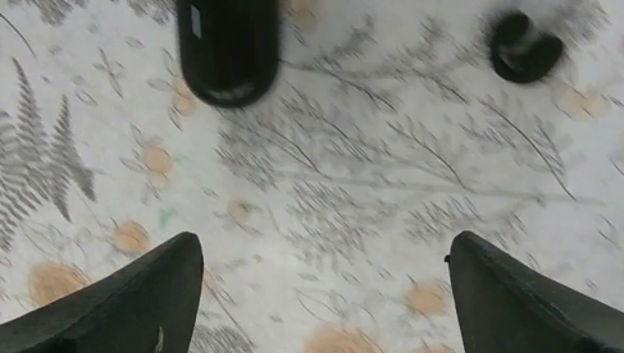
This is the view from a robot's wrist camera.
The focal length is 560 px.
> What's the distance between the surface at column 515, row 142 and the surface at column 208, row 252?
around 0.142 metres
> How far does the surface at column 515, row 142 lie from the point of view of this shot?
around 0.209 metres
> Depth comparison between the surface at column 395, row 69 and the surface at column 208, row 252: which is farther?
the surface at column 208, row 252
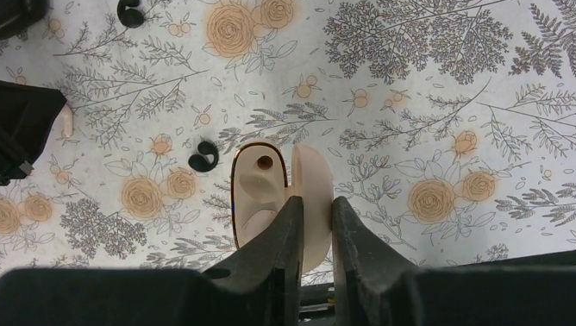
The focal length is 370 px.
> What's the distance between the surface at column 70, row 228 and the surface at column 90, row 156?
around 0.077 metres
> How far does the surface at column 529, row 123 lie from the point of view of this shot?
around 0.284 metres
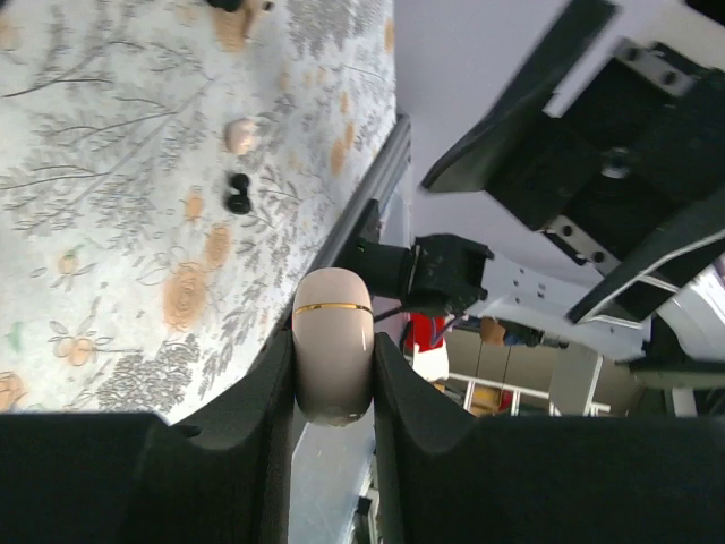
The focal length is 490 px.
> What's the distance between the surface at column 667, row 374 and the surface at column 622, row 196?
around 0.362 metres
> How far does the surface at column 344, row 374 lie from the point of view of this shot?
around 0.122 metres
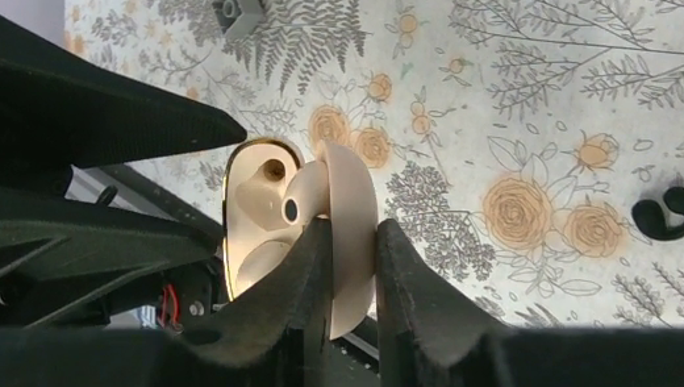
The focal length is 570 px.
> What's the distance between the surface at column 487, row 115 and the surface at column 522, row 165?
around 0.034 metres
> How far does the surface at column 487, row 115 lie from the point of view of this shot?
around 0.309 metres
